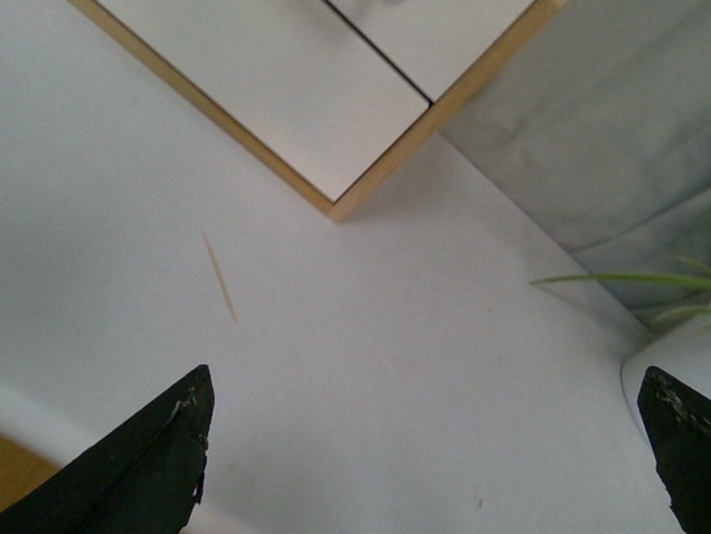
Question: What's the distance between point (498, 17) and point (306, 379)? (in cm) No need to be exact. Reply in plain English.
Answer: Point (306, 379) lies at a distance from point (498, 17) of about 22 cm.

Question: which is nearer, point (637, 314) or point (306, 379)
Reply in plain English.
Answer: Comparing point (637, 314) and point (306, 379), the smaller distance from the camera belongs to point (306, 379).

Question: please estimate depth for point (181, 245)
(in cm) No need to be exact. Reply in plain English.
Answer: From the viewpoint of this photo, point (181, 245) is 29 cm away.

